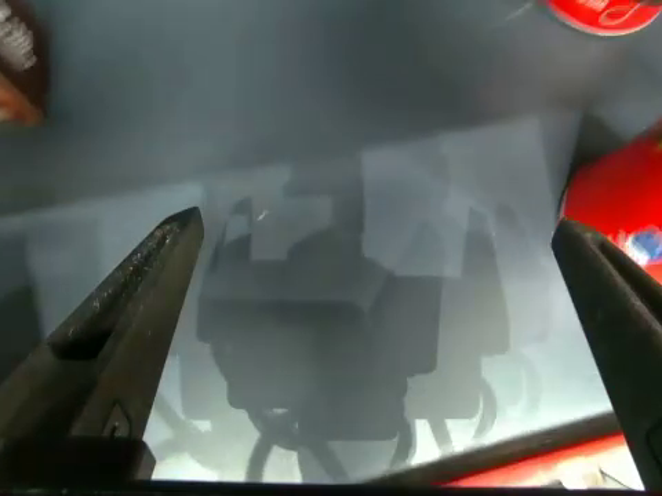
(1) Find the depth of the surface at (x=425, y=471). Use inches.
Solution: 6.5 inches
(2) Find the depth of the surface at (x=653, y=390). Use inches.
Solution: 3.2 inches
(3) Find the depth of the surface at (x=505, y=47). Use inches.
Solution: 8.2 inches
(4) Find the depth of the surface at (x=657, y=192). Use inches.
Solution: 5.2 inches
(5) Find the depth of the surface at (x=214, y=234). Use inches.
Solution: 7.2 inches
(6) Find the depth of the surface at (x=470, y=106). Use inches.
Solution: 7.9 inches
